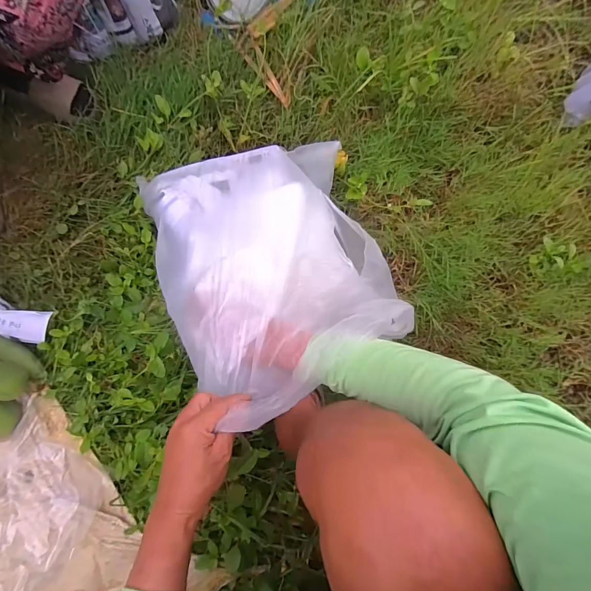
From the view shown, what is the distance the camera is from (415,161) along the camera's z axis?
74.4cm

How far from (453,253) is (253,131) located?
0.511m

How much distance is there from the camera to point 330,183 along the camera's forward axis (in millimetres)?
739

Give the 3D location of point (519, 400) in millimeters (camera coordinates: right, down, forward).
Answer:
(173, 81, 279)

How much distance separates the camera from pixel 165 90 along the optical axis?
77.3cm

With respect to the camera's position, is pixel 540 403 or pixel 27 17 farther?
pixel 27 17

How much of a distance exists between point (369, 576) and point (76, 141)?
2.799ft

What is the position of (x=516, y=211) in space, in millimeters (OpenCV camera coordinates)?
(461, -175, 752)

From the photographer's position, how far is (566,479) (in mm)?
211

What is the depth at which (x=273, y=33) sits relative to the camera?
2.610ft

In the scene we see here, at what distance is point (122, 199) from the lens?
0.729 meters

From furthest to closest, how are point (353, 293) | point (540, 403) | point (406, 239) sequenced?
point (406, 239) > point (353, 293) > point (540, 403)

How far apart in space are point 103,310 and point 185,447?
39.9 cm

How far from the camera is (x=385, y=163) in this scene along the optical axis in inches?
27.37

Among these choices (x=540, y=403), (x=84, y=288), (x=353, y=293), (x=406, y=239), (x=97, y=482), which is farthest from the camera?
(x=406, y=239)

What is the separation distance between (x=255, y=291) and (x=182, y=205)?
0.290m

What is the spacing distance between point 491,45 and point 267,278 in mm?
752

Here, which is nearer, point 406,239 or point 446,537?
point 446,537

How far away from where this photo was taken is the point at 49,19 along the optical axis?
0.536 metres

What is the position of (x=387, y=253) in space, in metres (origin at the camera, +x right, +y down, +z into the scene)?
(0.191, -0.088, 0.742)

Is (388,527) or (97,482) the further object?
(97,482)

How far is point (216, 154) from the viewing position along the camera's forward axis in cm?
78.1

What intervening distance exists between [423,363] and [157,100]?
71.8 centimetres
